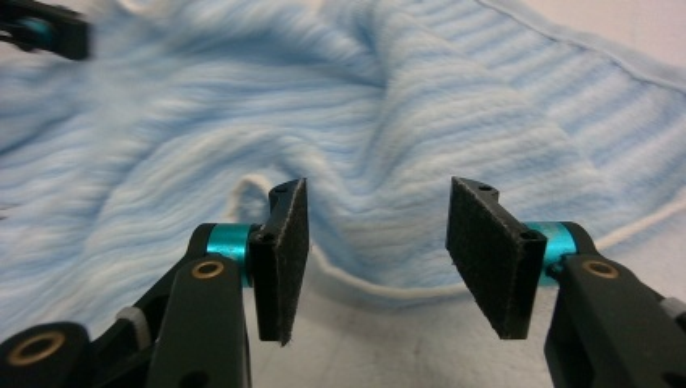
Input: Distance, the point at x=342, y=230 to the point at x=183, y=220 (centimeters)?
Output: 7.8 centimeters or so.
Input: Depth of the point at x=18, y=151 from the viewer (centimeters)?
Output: Approximately 21.4 centimeters.
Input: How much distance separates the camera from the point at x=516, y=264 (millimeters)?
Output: About 68 millimeters from the camera.
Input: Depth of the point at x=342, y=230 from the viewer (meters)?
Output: Close to 0.144 meters.
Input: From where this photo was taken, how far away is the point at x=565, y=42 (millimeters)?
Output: It's roughly 196 millimeters from the lens.
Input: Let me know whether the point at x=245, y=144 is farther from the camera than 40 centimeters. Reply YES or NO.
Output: NO
